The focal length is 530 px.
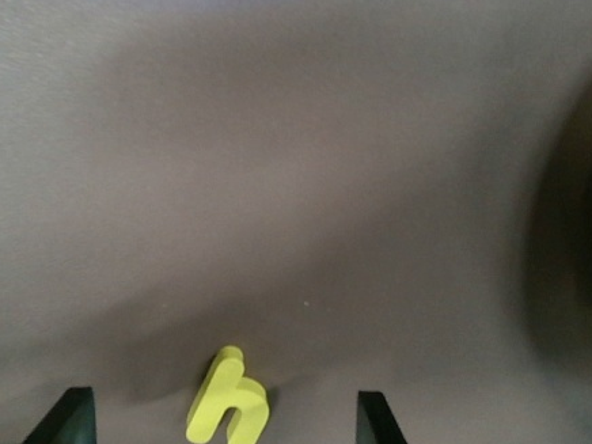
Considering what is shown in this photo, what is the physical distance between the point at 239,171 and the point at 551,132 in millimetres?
95

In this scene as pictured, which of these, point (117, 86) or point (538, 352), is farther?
point (538, 352)

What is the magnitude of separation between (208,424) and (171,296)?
0.141 ft

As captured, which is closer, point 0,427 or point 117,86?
point 117,86

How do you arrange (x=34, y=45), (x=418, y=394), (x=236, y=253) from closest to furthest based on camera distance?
(x=34, y=45) → (x=236, y=253) → (x=418, y=394)

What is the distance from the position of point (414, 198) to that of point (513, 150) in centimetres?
3.3

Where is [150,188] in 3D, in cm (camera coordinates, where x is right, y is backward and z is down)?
(-4.2, -14.9, -1.0)

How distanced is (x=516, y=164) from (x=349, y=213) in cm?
5.3

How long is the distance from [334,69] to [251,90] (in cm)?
2.4

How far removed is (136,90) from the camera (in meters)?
0.140

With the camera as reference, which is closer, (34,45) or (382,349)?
(34,45)

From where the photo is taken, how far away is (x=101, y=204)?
0.485ft

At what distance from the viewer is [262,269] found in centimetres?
16.1

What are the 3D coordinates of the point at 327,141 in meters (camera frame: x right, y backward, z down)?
(0.009, -0.153, -0.023)

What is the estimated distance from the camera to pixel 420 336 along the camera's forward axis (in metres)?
0.177

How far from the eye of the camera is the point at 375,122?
0.154 m

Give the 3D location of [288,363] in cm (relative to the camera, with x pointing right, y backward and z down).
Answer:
(-0.3, -17.2, 4.6)

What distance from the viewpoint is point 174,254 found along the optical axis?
0.511ft

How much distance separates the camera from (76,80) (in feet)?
0.450

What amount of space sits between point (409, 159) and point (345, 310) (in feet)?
0.169

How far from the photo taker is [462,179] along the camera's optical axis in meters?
0.163

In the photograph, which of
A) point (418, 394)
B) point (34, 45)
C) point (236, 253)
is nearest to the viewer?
point (34, 45)

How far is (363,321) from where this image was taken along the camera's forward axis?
0.172 m
